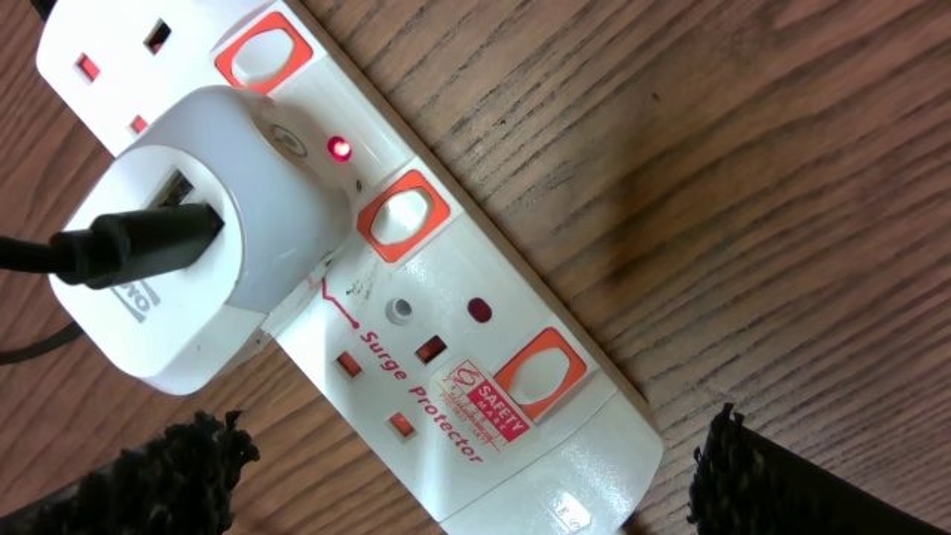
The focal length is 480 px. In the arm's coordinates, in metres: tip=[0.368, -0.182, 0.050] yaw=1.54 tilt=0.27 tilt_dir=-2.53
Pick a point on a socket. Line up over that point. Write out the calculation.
Socket: at (445, 342)
Where the gripper would land: (491, 374)
Error right in the picture ≈ -0.012 m
Error up in the picture ≈ 0.008 m
Picture right, in the arm's axes = (cos(yaw), sin(yaw)) = (cos(1.54), sin(1.54)) = (0.031, 1.000)
Picture up, in the arm's axes = (-sin(yaw), cos(yaw)) = (-1.000, 0.031)
Move = error right · picture right + error up · picture up = -0.012 · (0.031, 1.000) + 0.008 · (-1.000, 0.031) = (-0.008, -0.012) m
Goal = tip + move = (0.368, -0.182) + (-0.008, -0.012) = (0.360, -0.194) m
Distance to move = √((-0.008)² + (-0.012)²) = 0.014 m
Lined up already (within 0.02 m)? 0.014 < 0.02, so yes
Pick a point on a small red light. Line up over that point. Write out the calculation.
Small red light: at (341, 146)
Where the gripper would land: (491, 374)
Error right in the picture ≈ -0.040 m
Error up in the picture ≈ 0.058 m
Picture right, in the arm's axes = (cos(yaw), sin(yaw)) = (cos(1.54), sin(1.54)) = (0.031, 1.000)
Picture up, in the arm's axes = (-sin(yaw), cos(yaw)) = (-1.000, 0.031)
Move = error right · picture right + error up · picture up = -0.040 · (0.031, 1.000) + 0.058 · (-1.000, 0.031) = (-0.059, -0.038) m
Goal = tip + move = (0.368, -0.182) + (-0.059, -0.038) = (0.309, -0.220) m
Distance to move = √((-0.059)² + (-0.038)²) = 0.070 m
Lined up already (within 0.02 m)? 0.070 ≥ 0.02, so no
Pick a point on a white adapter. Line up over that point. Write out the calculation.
White adapter: at (208, 268)
Where the gripper would land: (491, 374)
Error right in the picture ≈ -0.052 m
Error up in the picture ≈ 0.033 m
Picture right, in the arm's axes = (cos(yaw), sin(yaw)) = (cos(1.54), sin(1.54)) = (0.031, 1.000)
Picture up, in the arm's axes = (-sin(yaw), cos(yaw)) = (-1.000, 0.031)
Move = error right · picture right + error up · picture up = -0.052 · (0.031, 1.000) + 0.033 · (-1.000, 0.031) = (-0.035, -0.051) m
Goal = tip + move = (0.368, -0.182) + (-0.035, -0.051) = (0.333, -0.233) m
Distance to move = √((-0.035)² + (-0.051)²) = 0.062 m
Lined up already (within 0.02 m)? 0.062 ≥ 0.02, so no
